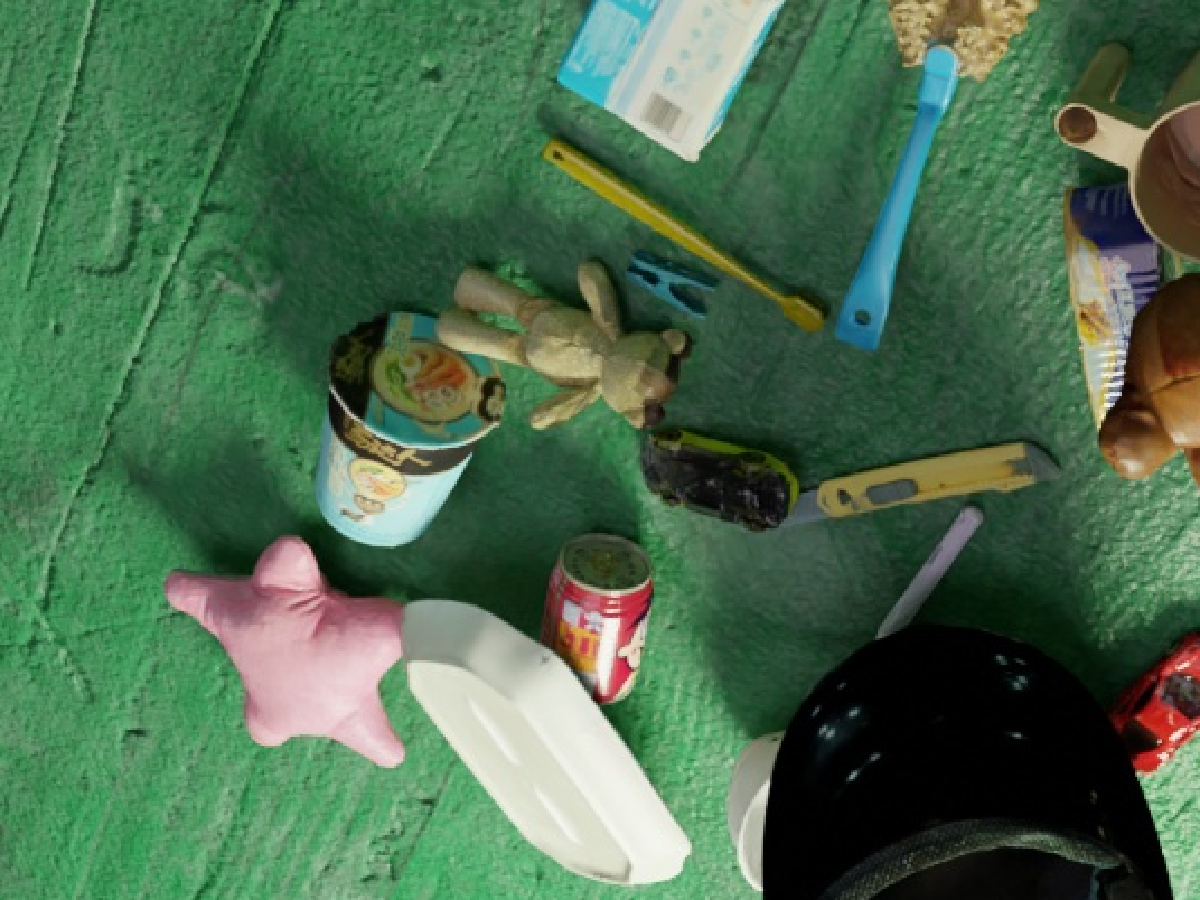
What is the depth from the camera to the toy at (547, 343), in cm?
122.5
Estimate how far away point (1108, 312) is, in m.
1.056
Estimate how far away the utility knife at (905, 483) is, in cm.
122.1
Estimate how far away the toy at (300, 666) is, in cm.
140.6
